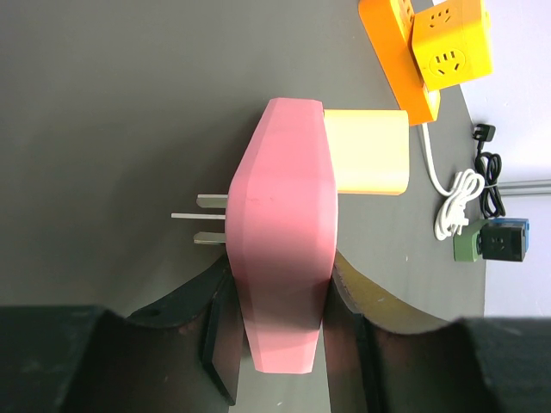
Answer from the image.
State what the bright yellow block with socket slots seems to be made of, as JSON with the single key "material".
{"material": "plastic"}

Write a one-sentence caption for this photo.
A dark gripper closes around a pink pronged item above a grey surface, with coiled cables and colorful blocks nearby.

From the surface at 462,109, how far is the surface at 106,187? Reply in plain English.
They're about 68.4 cm apart.

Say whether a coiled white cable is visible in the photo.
Yes, a coiled white cable is visible on the right.

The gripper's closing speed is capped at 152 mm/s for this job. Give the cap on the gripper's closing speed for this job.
152 mm/s

Work out how far the pale yellow plug at 368,151 is from the pink adapter at 284,232. Reply in plain English.
Somewhere around 9.1 cm.

Estimate the true distance between the surface at 213,220 and the surface at 176,372. Reply in plain English.
roughly 12.1 cm

